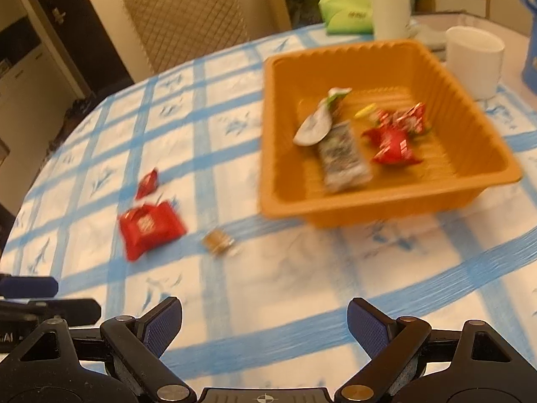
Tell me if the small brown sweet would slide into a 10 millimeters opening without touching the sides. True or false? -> false
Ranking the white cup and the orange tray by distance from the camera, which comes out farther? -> white cup
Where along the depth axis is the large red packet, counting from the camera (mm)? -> 305
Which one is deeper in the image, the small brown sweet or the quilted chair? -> quilted chair
